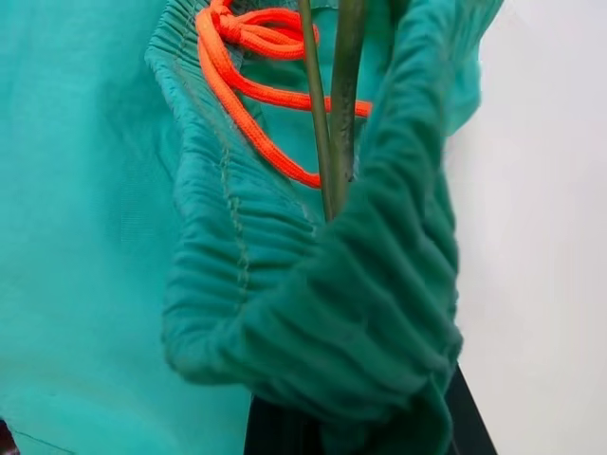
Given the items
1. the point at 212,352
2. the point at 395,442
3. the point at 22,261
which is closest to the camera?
the point at 395,442

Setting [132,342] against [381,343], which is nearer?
[381,343]

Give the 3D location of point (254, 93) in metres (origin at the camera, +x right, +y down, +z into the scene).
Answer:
(-0.015, -0.044, 0.123)

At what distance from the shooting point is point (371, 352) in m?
0.083

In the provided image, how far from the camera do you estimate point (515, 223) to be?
17.8 cm

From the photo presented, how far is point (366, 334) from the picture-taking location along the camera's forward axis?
0.273ft

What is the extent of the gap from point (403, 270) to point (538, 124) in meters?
0.157

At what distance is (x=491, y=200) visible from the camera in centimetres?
17.7

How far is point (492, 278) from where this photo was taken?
17.2 centimetres

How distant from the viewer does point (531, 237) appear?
0.180 metres

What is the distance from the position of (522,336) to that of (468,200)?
6.8 centimetres

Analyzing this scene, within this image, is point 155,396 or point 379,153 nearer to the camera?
point 379,153

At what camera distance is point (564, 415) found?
0.565ft

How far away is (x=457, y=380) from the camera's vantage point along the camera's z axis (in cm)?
7.2

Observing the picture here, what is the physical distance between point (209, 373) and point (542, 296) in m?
0.163

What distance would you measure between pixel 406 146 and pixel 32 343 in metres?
0.185

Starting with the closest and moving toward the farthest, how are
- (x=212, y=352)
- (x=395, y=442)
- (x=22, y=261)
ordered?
1. (x=395, y=442)
2. (x=212, y=352)
3. (x=22, y=261)

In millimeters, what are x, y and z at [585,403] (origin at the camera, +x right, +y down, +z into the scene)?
(136, 84, 176)

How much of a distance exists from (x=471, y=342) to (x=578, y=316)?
0.203 feet

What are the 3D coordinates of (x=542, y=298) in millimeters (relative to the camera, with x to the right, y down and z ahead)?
(117, 34, 177)

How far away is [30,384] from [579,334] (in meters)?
0.263

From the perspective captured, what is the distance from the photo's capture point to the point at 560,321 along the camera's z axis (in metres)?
0.178

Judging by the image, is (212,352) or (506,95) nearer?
(212,352)
